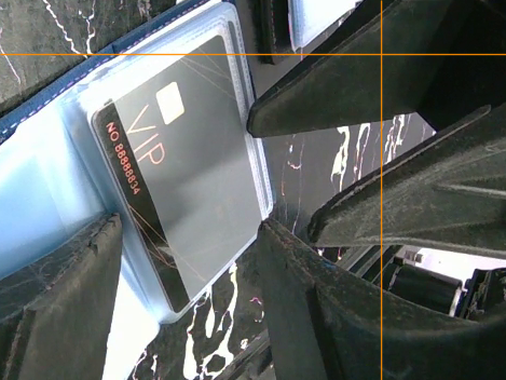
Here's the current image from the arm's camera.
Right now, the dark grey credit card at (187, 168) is 1.9 cm from the gripper tips.
